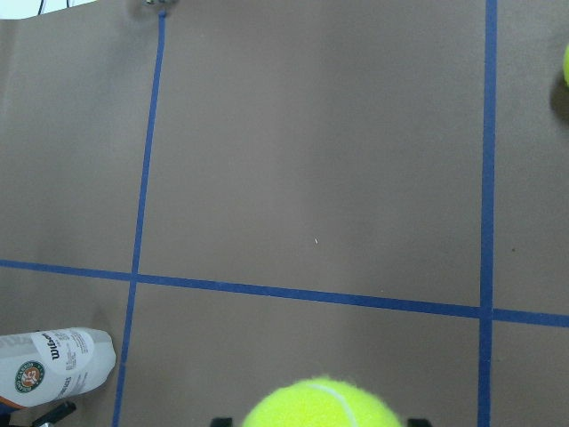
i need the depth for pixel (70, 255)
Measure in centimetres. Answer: Approx. 55.5 centimetres
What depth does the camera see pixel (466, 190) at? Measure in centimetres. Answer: Approx. 38.3 centimetres
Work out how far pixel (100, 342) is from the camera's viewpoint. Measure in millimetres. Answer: Approx. 482 millimetres
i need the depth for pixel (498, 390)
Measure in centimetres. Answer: Approx. 34.9 centimetres
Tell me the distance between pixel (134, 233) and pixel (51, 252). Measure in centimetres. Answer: Approx. 14.5 centimetres
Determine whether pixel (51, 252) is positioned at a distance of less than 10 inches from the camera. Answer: No
